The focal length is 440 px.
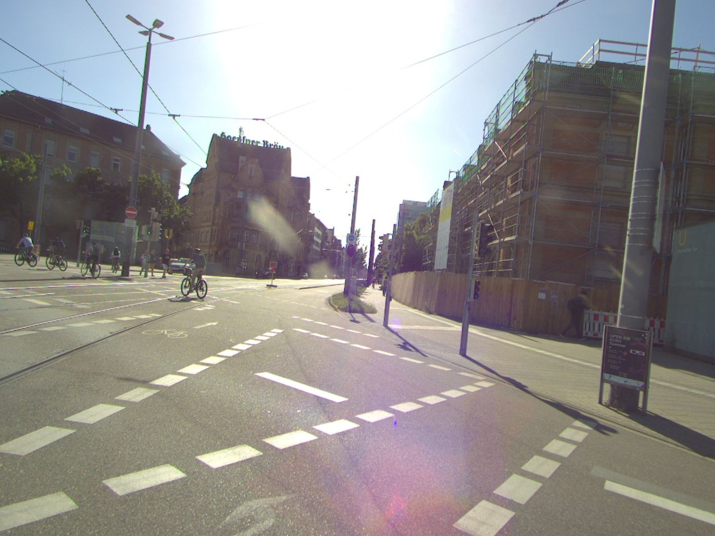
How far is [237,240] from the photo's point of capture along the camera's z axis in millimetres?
75874

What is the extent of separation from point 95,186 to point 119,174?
807 cm

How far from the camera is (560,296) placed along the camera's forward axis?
17.2 metres

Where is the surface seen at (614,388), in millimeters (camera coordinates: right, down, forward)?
(4161, 1882, 6958)

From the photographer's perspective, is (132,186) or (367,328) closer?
(367,328)

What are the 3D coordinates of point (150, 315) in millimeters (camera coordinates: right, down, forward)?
(-4925, 1104, 10697)

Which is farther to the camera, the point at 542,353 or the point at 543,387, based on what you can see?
the point at 542,353

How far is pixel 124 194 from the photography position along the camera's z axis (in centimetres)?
5484

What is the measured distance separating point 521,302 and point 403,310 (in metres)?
7.09

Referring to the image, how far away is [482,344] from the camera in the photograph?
12.6m

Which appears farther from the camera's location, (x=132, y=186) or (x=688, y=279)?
(x=132, y=186)

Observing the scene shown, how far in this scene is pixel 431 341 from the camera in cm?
1247

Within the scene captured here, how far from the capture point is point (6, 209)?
165 ft

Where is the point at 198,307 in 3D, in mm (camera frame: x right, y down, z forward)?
(-4847, 1185, 13650)

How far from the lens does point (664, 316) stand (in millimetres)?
16965

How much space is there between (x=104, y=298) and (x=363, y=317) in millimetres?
9086

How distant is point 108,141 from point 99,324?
64.4 meters

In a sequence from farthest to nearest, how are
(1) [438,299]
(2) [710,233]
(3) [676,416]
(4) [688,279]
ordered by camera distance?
(1) [438,299]
(4) [688,279]
(2) [710,233]
(3) [676,416]

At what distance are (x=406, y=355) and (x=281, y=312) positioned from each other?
22.7ft

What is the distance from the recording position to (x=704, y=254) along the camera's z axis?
525 inches

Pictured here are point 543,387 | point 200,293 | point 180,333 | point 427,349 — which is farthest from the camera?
point 200,293

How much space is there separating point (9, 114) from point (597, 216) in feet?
216

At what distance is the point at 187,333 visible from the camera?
8726mm
